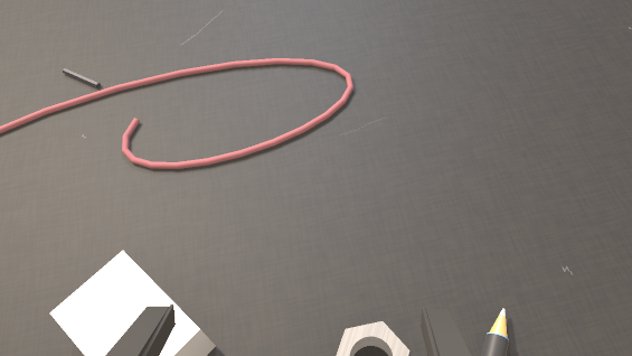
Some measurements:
the point at 343,155 from gripper fingertips: 8.1 inches
Image up/down needed from the gripper's centerline for the driver bit: Up
jaw tip to the block distance: 6.2 inches
forward distance from the gripper tips along the tool axis to the driver bit: 10.2 inches
the point at 405,25 from gripper fingertips: 11.9 inches
